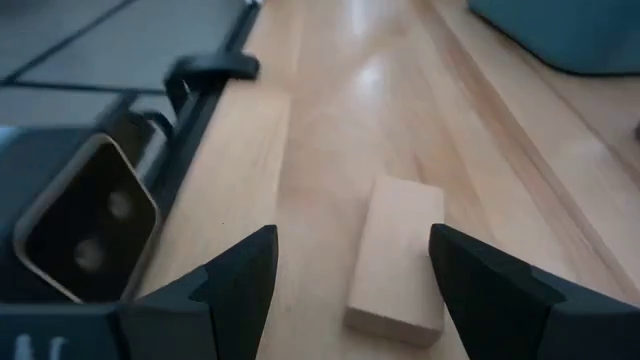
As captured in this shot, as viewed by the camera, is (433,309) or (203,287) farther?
(433,309)

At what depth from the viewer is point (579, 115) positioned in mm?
210

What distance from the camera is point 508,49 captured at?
281mm

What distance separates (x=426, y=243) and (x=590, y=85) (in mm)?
224

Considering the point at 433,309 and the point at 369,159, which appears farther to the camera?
the point at 369,159

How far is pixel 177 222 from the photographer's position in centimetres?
13.6

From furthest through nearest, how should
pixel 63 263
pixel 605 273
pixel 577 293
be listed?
pixel 605 273
pixel 63 263
pixel 577 293

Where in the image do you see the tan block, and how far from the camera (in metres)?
(399, 254), 0.113 metres

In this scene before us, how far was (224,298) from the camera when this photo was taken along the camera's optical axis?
0.06 metres

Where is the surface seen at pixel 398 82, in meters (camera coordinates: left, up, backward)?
(-0.055, 0.071, -0.230)

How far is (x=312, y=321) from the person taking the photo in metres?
0.11

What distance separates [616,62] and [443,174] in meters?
0.17

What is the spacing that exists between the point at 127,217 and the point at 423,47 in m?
0.26

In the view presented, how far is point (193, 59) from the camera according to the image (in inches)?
8.66

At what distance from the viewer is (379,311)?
9.9cm

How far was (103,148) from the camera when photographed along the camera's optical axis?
9.8 cm

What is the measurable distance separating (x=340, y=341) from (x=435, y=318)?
0.03 meters

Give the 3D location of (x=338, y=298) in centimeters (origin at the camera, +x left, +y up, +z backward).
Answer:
(-0.6, -4.2, -11.6)
